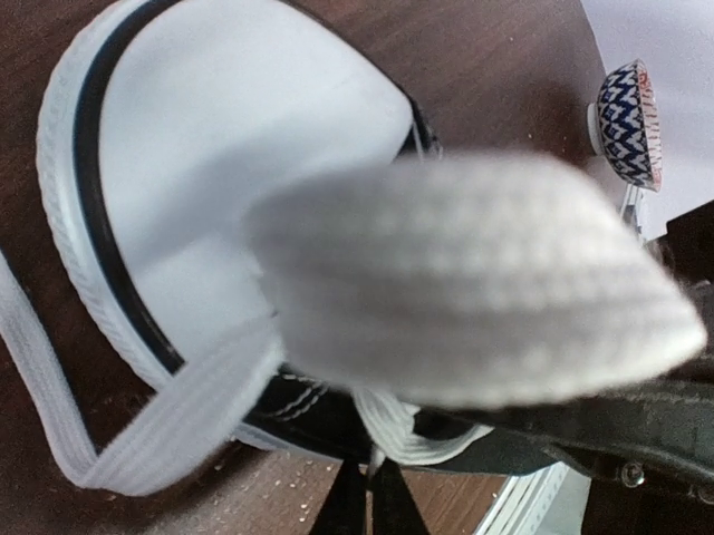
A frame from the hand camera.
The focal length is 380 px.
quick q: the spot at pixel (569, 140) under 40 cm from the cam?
Yep.
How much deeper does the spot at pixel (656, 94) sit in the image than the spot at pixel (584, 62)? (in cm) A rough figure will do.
Just about 7 cm.
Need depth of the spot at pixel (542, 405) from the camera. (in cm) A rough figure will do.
Approximately 4 cm.
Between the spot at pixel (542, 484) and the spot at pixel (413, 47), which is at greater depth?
The spot at pixel (542, 484) is the more distant one.
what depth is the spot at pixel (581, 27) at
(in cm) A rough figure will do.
Maybe 27 cm.
